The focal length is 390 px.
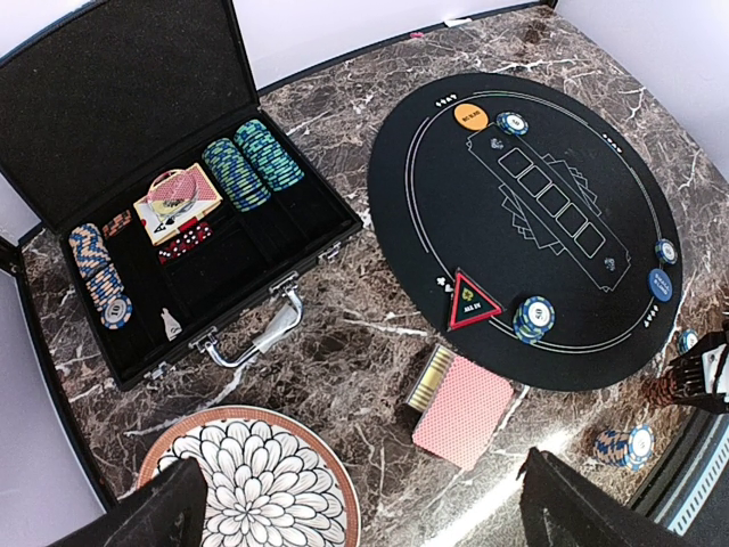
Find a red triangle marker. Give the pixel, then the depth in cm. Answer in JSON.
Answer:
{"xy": [471, 298], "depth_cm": 40.1}

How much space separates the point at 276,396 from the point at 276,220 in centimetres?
17.7

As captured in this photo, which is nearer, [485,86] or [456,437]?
[456,437]

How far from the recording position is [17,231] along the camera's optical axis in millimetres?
400

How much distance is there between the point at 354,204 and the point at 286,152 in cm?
9.8

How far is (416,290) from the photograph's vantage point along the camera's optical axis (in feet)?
1.321

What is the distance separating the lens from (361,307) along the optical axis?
395mm

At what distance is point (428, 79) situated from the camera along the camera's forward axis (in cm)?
52.7

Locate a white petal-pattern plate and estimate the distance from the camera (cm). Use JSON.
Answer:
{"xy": [250, 479], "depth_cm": 31.9}

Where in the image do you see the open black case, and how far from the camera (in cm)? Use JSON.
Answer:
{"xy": [171, 217], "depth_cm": 38.8}

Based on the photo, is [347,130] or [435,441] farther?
[347,130]

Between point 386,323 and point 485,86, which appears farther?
point 485,86

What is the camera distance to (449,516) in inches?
12.71

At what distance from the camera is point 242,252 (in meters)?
0.390

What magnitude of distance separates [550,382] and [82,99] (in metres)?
0.569

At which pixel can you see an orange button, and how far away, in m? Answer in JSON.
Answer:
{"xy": [471, 115], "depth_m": 0.499}

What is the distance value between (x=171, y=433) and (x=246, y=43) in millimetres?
467

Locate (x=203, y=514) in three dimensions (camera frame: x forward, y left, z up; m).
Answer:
(0.090, 0.042, -0.067)

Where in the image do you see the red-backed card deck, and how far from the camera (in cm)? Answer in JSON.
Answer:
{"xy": [461, 407], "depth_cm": 33.0}

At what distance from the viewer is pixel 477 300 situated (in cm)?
40.1

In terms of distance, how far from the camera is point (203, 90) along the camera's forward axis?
1.267 ft

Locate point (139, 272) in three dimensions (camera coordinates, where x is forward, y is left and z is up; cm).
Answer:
(37.1, 22.8, 0.2)
